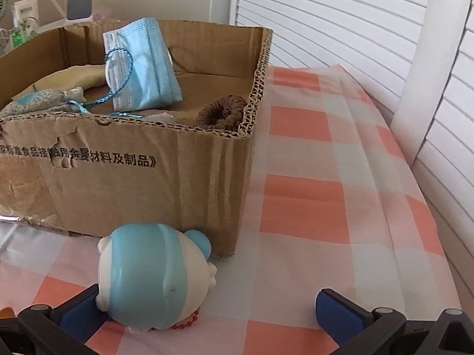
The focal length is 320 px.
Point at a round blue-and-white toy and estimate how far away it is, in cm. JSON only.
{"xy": [157, 275], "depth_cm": 11.7}
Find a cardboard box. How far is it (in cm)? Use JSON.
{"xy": [92, 174], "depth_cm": 13.7}
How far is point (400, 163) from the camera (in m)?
0.242
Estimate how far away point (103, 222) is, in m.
0.159
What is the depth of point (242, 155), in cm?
12.0
